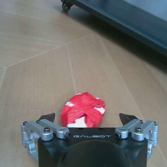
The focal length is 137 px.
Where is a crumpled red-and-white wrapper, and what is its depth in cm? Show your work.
Location: (82, 112)
Opposite edges: (63, 109), (105, 110)
Apparent size = sqrt((105 - 63)^2 + (110 - 109)^2) = 42 px
Physical size ≈ 7.1 cm
Distance from the camera = focal length * physical size / apparent size = 137 * 7.1 / 42 = 23.2 cm
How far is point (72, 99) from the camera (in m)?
0.231
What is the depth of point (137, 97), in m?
0.330
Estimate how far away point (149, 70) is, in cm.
45.3
